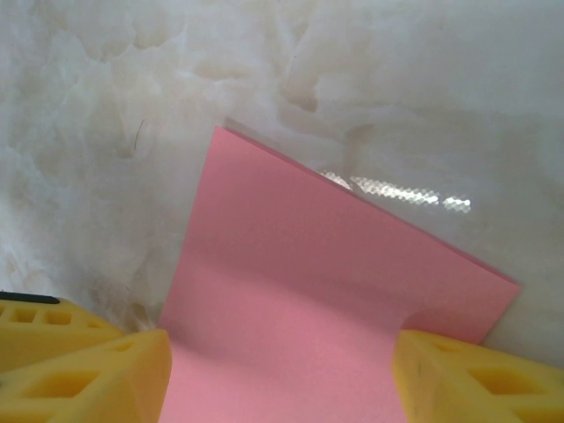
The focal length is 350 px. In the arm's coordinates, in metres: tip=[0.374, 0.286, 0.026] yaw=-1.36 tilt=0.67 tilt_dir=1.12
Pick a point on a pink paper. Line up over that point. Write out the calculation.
Pink paper: pixel (298, 284)
Where the gripper would land: (311, 327)
Error right in the picture ≈ -0.005 m
Error up in the picture ≈ 0.012 m
Picture right, in the arm's axes = (cos(yaw), sin(yaw)) = (cos(-1.36), sin(-1.36)) = (0.209, -0.978)
Picture up, in the arm's axes = (-sin(yaw), cos(yaw)) = (0.978, 0.209)
Move = error right * picture right + error up * picture up = -0.005 * (0.209, -0.978) + 0.012 * (0.978, 0.209) = (0.011, 0.007) m
New position = tip + move = (0.374, 0.286) + (0.011, 0.007) = (0.385, 0.293) m
Distance to move = sqrt(0.011^2 + 0.007^2) = 0.013 m
Lined up to begin with (within 0.02 m)? 0.013 < 0.02, so yes
